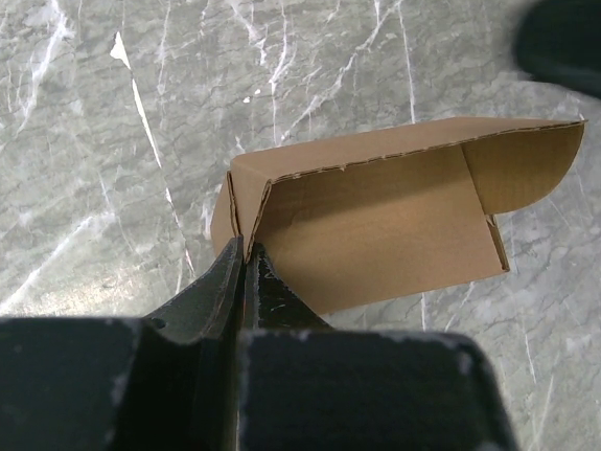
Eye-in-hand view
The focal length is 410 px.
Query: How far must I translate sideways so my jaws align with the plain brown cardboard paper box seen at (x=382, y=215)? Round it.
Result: right by 5 centimetres
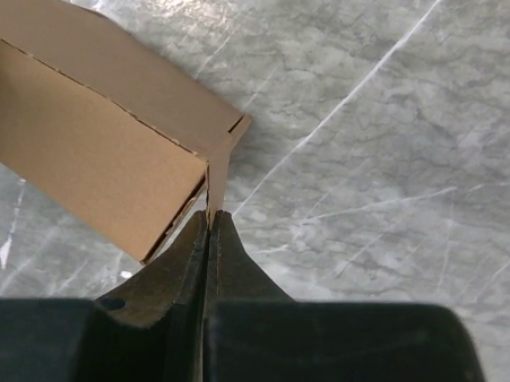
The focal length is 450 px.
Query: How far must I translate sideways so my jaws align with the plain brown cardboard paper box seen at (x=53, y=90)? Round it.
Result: left by 6 centimetres
